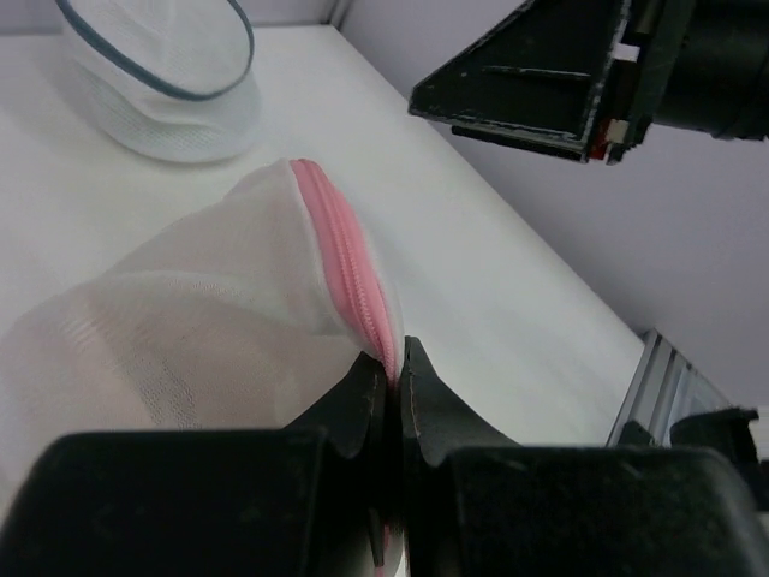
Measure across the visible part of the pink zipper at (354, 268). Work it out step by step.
Actual span ≈ 1.2 cm
Edges: (326, 277), (372, 263)
Span in the image = √((372 - 326)² + (277 - 263)²) = 48 px
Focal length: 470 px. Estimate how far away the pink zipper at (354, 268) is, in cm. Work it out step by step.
Depth = focal length · actual span / span in the image = 470 · 1.2 / 48 = 11.8 cm
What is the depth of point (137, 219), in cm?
39.9
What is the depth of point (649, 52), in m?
0.18
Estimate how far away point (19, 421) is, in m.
0.24
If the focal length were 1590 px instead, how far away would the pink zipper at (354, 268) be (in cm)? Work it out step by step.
Depth = focal length · actual span / span in the image = 1590 · 1.2 / 48 = 39.8 cm
